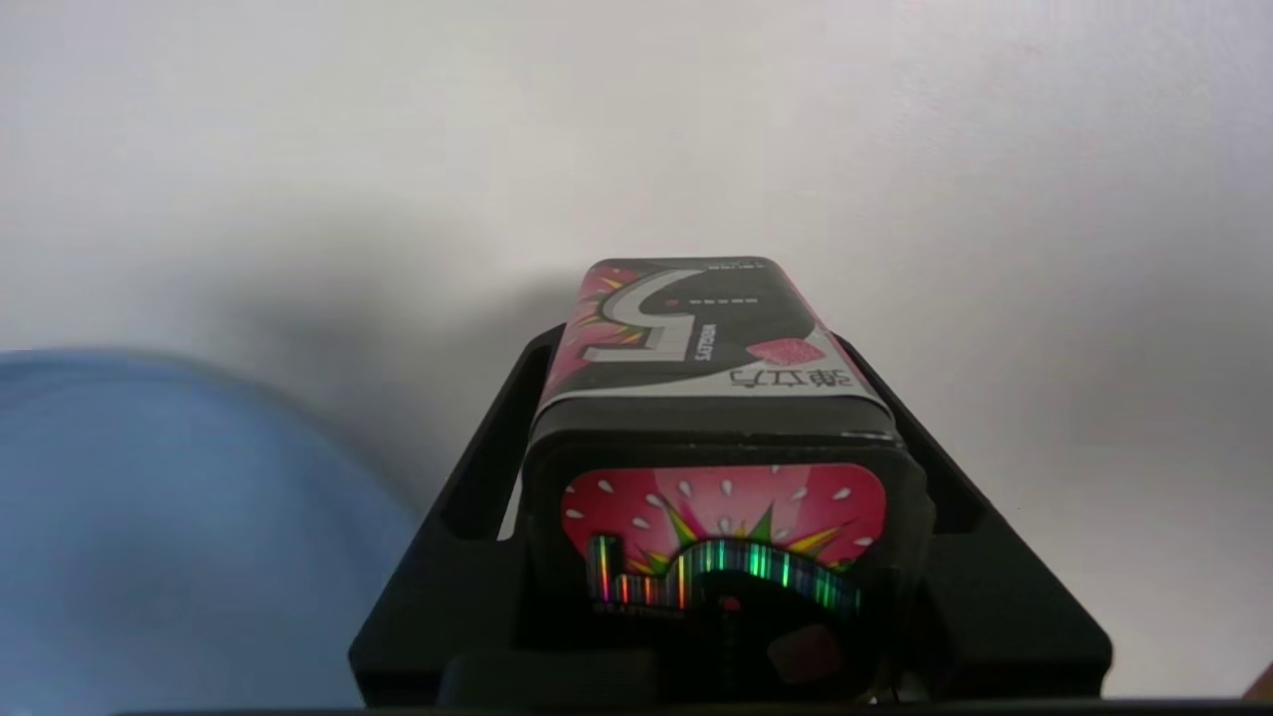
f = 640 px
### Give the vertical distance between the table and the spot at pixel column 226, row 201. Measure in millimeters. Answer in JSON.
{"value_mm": 0}

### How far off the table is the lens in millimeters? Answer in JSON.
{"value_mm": 182}

